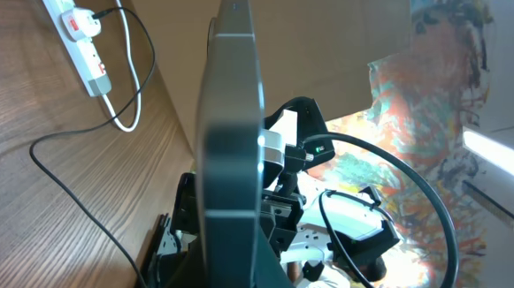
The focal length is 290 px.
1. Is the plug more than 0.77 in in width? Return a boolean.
True
